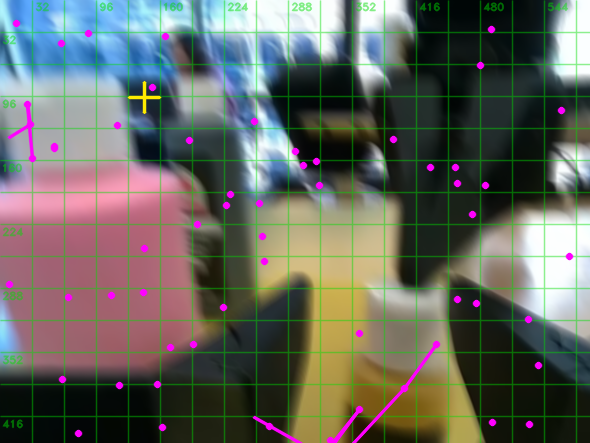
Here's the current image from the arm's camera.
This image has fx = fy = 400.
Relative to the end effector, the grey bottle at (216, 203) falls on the left.
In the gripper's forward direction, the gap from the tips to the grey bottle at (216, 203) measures 0.153 m.
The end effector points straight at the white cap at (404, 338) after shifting 0.007 m right and 0.010 m down.
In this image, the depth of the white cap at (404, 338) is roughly 0.107 m.
